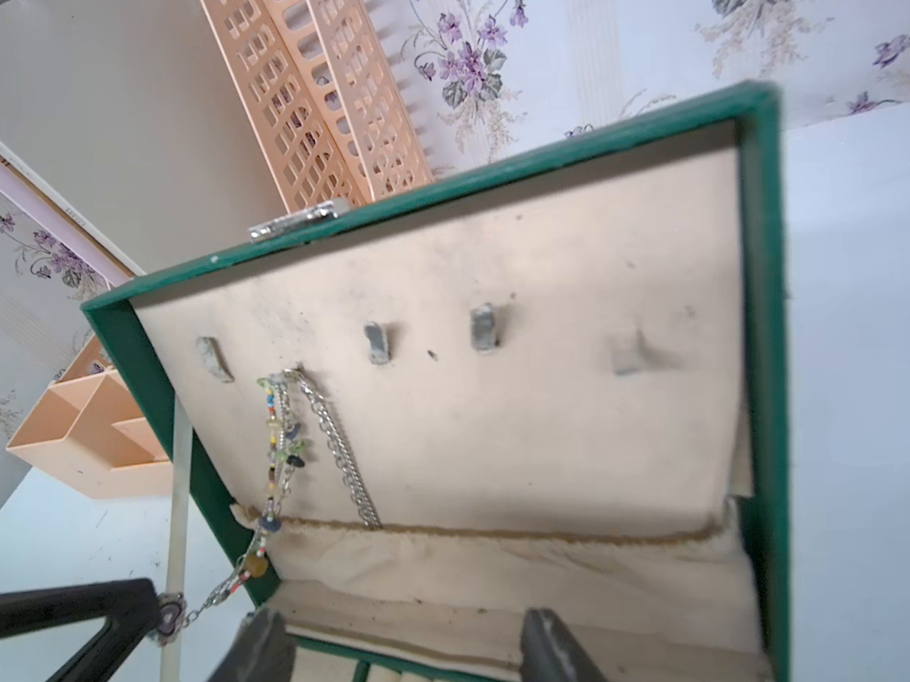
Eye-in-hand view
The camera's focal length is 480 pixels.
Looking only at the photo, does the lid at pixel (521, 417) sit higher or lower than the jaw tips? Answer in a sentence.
In the photo, the lid at pixel (521, 417) appears higher than the jaw tips.
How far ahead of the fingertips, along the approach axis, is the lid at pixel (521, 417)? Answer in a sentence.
The forward offset of the lid at pixel (521, 417) from the gripper's fingertips along the gripper's pointing direction is 7.5 cm.
